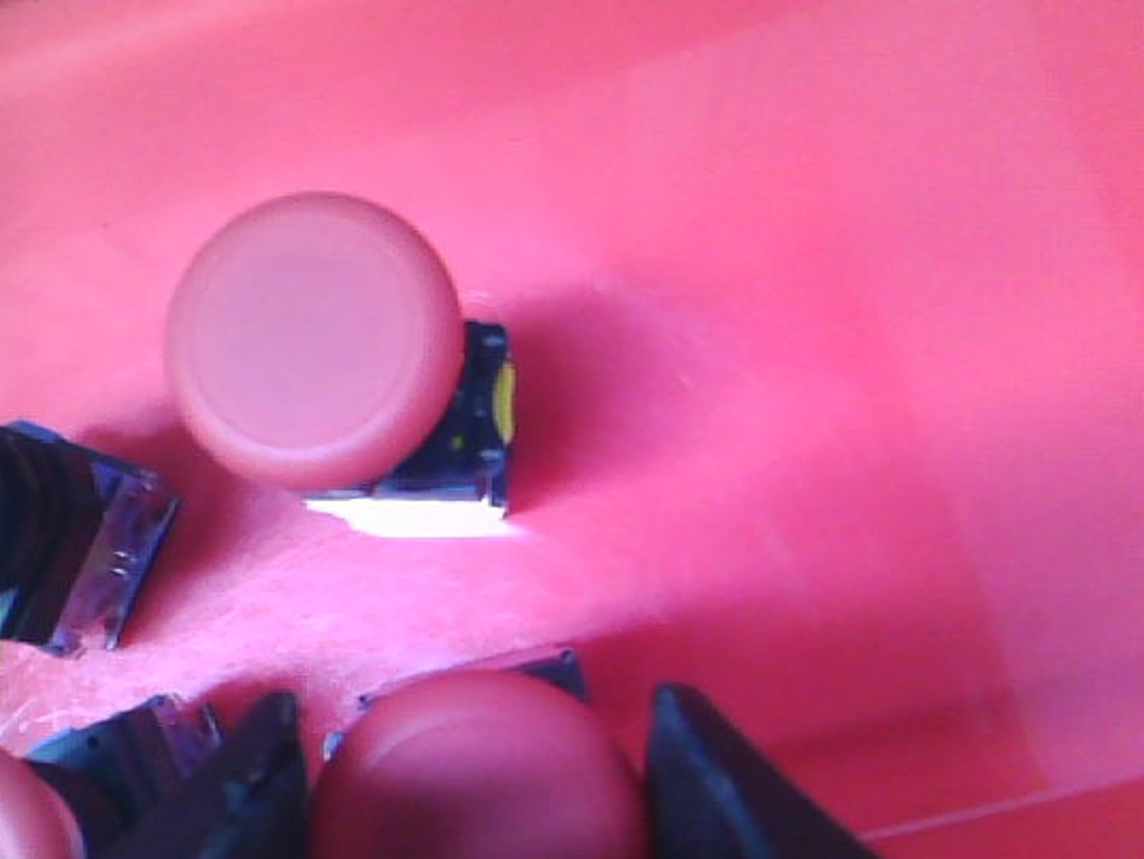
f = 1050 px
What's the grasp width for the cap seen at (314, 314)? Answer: 3.8 cm
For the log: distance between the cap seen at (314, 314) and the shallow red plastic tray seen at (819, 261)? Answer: 11.6 cm
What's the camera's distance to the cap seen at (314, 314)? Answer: 13.4 cm
